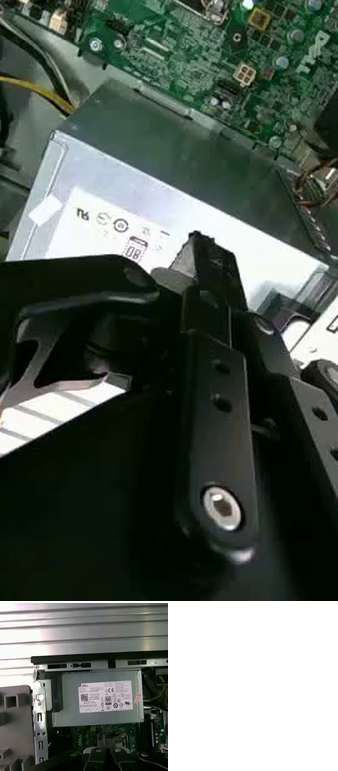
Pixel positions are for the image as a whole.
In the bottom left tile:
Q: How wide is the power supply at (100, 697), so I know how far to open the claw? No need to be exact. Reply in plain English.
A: Around 11cm across.
